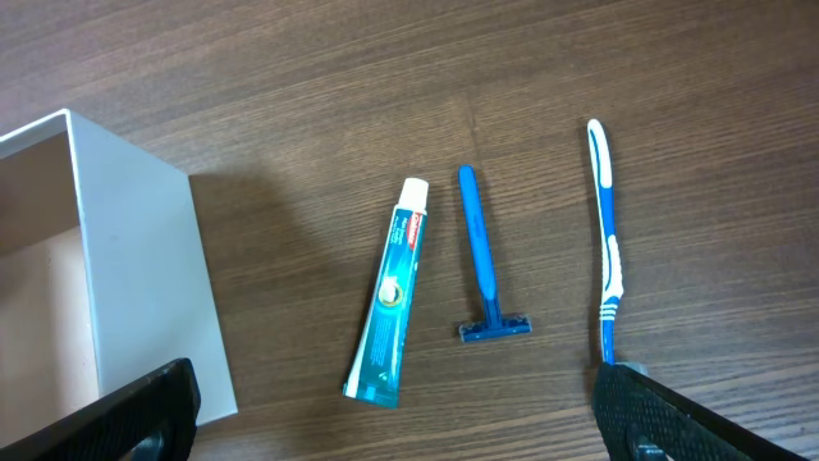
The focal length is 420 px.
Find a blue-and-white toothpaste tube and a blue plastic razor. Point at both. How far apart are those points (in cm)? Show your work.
Blue-and-white toothpaste tube: at (371, 386), depth ≈ 25.6 cm
Blue plastic razor: at (499, 325), depth ≈ 24.7 cm
Gap across the image ≈ 8.6 cm
Depth gap = 25.6 − 24.7 = 0.9 cm
Straight-line distance = √(gap across the image² + depth gap²) = √(8.6² + 0.9²) = 8.6 cm
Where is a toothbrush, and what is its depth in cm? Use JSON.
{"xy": [598, 146], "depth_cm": 26.6}
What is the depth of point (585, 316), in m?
0.253
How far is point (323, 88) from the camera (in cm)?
32.5
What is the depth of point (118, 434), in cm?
6.8
